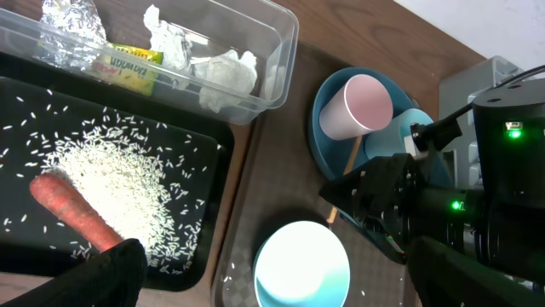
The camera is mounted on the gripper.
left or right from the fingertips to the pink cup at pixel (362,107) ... Right.
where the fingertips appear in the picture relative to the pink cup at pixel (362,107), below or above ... Below.
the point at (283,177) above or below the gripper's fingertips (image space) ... Above.
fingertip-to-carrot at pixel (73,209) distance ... 259mm.
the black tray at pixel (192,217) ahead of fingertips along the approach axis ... 188mm.
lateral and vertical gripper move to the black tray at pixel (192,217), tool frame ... Left by 97mm, down by 139mm.
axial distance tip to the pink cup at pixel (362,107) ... 271mm.
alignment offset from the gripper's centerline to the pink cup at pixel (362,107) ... Right by 112mm, down by 30mm.
